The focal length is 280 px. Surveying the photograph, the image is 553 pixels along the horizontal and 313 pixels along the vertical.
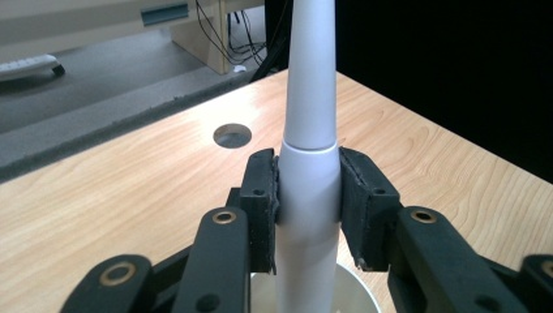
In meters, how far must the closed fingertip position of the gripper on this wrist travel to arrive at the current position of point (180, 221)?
0.200

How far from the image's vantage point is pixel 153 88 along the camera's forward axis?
1.465 m

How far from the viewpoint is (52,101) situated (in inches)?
52.37

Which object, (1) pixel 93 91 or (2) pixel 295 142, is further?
(1) pixel 93 91

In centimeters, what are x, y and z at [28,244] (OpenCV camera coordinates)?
(-22.0, 7.8, 24.8)

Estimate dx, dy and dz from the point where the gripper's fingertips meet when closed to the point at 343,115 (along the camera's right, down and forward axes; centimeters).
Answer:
(8.8, -6.8, 29.8)

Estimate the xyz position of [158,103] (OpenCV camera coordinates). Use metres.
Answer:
(-0.576, -0.259, 1.376)

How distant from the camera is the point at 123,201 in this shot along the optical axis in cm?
28.6

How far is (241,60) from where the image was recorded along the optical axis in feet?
5.583

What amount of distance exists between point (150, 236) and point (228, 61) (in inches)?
59.21

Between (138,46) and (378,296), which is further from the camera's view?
(138,46)

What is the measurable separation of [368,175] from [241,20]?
6.394ft

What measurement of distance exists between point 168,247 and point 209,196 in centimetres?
6.4

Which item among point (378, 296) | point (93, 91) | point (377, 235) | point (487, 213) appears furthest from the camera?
point (93, 91)

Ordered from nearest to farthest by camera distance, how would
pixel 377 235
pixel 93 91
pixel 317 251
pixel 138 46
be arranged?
pixel 377 235
pixel 317 251
pixel 93 91
pixel 138 46

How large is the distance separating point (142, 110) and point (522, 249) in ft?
4.623

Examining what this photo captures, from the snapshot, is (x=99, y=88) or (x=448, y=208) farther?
(x=99, y=88)

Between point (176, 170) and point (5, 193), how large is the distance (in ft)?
0.540

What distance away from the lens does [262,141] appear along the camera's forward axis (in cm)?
36.2

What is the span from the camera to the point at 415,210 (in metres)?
0.072

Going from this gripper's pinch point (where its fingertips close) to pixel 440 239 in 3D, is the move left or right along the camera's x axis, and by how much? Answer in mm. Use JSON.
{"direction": "right", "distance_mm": 26}

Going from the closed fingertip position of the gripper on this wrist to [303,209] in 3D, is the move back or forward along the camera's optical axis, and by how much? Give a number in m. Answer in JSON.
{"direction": "back", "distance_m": 0.022}

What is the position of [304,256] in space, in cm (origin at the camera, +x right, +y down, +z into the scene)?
(1.0, 3.5, 10.0)

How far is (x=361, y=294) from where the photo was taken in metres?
0.148

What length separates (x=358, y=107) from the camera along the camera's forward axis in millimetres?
428

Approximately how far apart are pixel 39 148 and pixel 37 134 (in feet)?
0.307

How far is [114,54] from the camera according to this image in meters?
1.685
